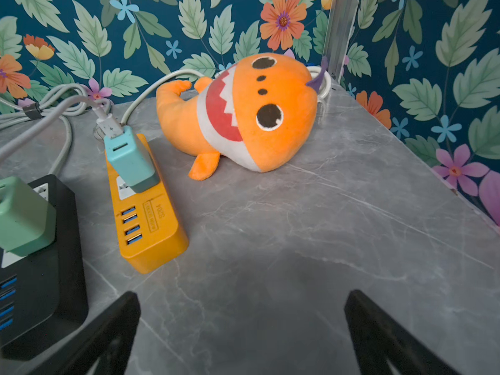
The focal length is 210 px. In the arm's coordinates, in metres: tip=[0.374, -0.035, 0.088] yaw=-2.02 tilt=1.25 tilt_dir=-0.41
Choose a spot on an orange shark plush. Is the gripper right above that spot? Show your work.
Orange shark plush: at (251, 113)
Spot straight below the gripper: (249, 340)
Offset right in the image ~ 0.012 m
Offset up in the image ~ 0.138 m
Image right, in the arm's axes = (cos(yaw), sin(yaw)) = (cos(-2.02), sin(-2.02)) = (-0.434, -0.901)
Image up, in the arm's axes = (-sin(yaw), cos(yaw)) = (0.901, -0.434)
Move = offset right * image right + offset up * image up = 0.012 * (-0.434, -0.901) + 0.138 * (0.901, -0.434) = (0.119, -0.071) m
Goal = tip + move = (0.374, -0.035) + (0.119, -0.071) = (0.493, -0.106) m
Distance to move = sqrt(0.119**2 + (-0.071)**2) = 0.139 m
Lined up (within 0.02 m)? 0.139 >= 0.02, so no
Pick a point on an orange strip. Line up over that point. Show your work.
Orange strip: at (151, 227)
Spot straight below the gripper: (249, 340)
Offset right in the image ~ -0.076 m
Offset up in the image ~ 0.066 m
Image right, in the arm's axes = (cos(yaw), sin(yaw)) = (cos(-2.02), sin(-2.02)) = (-0.434, -0.901)
Image up, in the arm's axes = (-sin(yaw), cos(yaw)) = (0.901, -0.434)
Move = offset right * image right + offset up * image up = -0.076 * (-0.434, -0.901) + 0.066 * (0.901, -0.434) = (0.092, 0.040) m
Goal = tip + move = (0.374, -0.035) + (0.092, 0.040) = (0.466, 0.005) m
Distance to move = sqrt(0.092**2 + 0.040**2) = 0.100 m
Lined up already (within 0.02 m)? 0.100 >= 0.02, so no
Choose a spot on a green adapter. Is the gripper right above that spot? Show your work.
Green adapter: at (12, 215)
Spot straight below the gripper: (249, 340)
Offset right in the image ~ -0.157 m
Offset up in the image ~ 0.054 m
Image right, in the arm's axes = (cos(yaw), sin(yaw)) = (cos(-2.02), sin(-2.02)) = (-0.434, -0.901)
Image up, in the arm's axes = (-sin(yaw), cos(yaw)) = (0.901, -0.434)
Move = offset right * image right + offset up * image up = -0.157 * (-0.434, -0.901) + 0.054 * (0.901, -0.434) = (0.117, 0.118) m
Goal = tip + move = (0.374, -0.035) + (0.117, 0.118) = (0.491, 0.083) m
Distance to move = sqrt(0.117**2 + 0.118**2) = 0.166 m
Lined up (within 0.02 m)? 0.166 >= 0.02, so no
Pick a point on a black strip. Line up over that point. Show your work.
Black strip: at (34, 286)
Spot straight below the gripper: (249, 340)
Offset right in the image ~ -0.155 m
Offset up in the image ~ 0.025 m
Image right, in the arm's axes = (cos(yaw), sin(yaw)) = (cos(-2.02), sin(-2.02)) = (-0.434, -0.901)
Image up, in the arm's axes = (-sin(yaw), cos(yaw)) = (0.901, -0.434)
Move = offset right * image right + offset up * image up = -0.155 * (-0.434, -0.901) + 0.025 * (0.901, -0.434) = (0.090, 0.129) m
Goal = tip + move = (0.374, -0.035) + (0.090, 0.129) = (0.464, 0.094) m
Distance to move = sqrt(0.090**2 + 0.129**2) = 0.157 m
Lined up already (within 0.02 m)? 0.157 >= 0.02, so no
